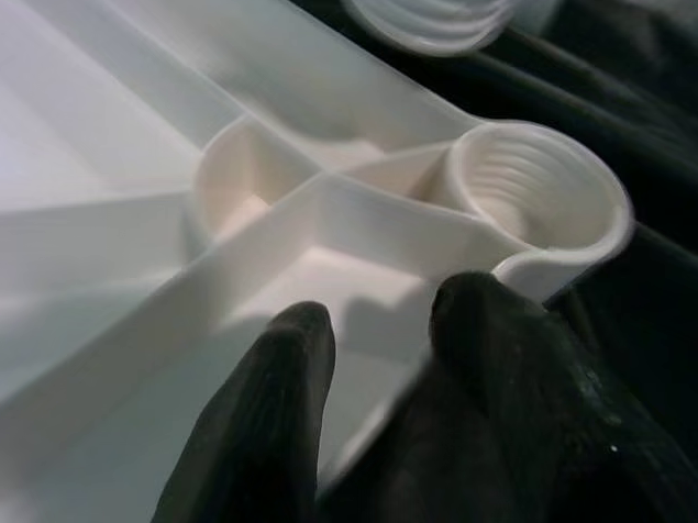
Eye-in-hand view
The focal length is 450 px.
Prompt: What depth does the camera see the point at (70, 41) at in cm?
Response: 18.4 cm

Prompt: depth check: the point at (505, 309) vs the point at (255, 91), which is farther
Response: the point at (255, 91)

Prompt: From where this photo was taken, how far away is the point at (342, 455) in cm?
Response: 10.1 cm

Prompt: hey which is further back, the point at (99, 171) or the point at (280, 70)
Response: the point at (280, 70)

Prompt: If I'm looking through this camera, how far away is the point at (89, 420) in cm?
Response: 10.4 cm

